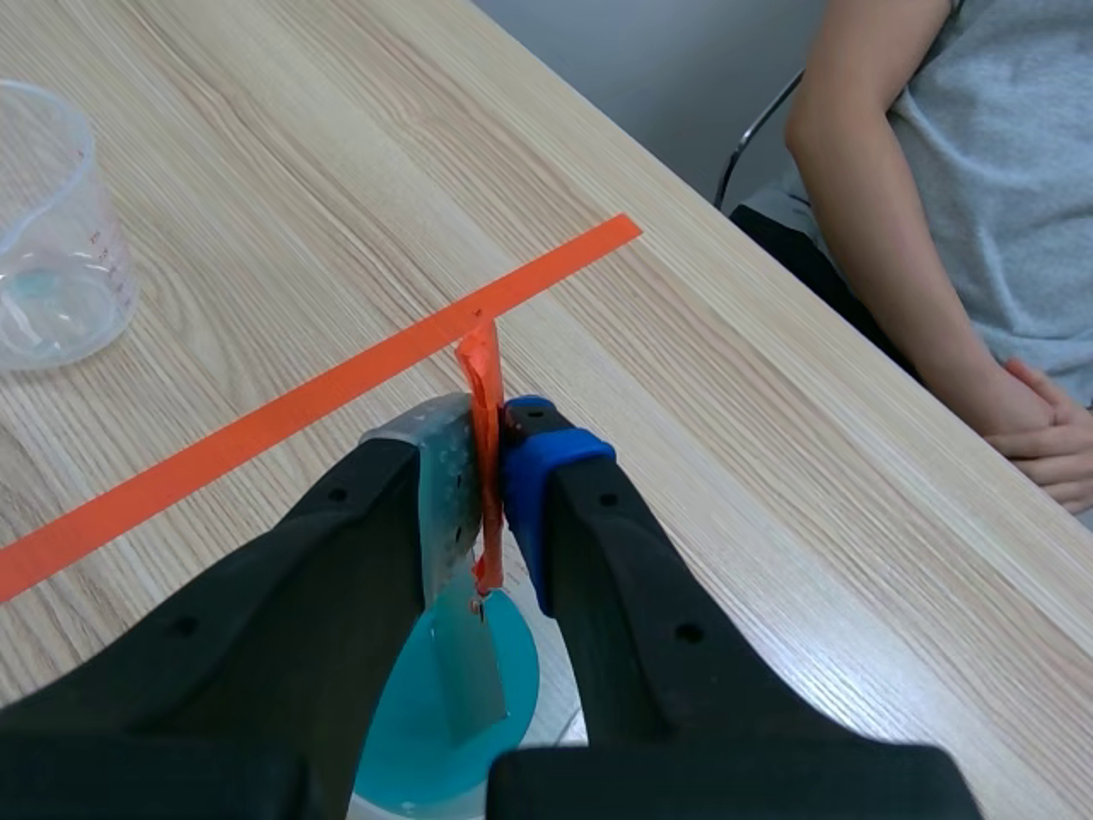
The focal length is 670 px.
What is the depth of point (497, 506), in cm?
12.9
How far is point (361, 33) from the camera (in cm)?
46.0
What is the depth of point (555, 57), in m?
0.842
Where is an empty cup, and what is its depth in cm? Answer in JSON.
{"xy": [52, 238], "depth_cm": 23.3}
